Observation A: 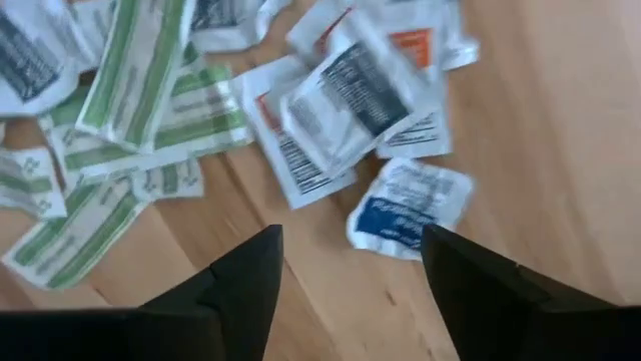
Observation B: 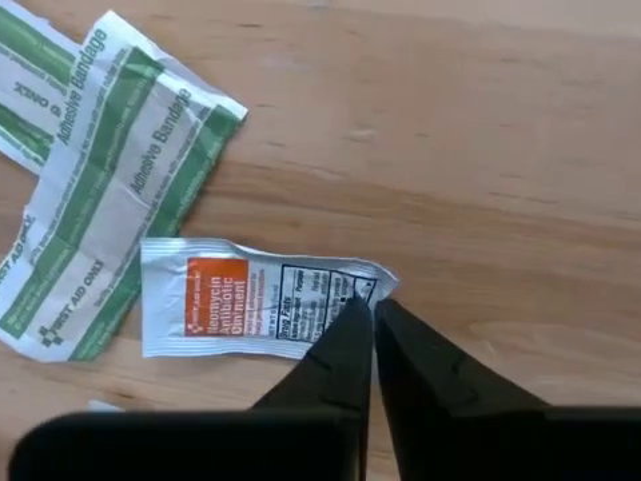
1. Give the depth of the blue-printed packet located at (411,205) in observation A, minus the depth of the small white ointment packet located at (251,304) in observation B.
48 millimeters
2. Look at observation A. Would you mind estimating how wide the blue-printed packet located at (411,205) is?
47 millimeters
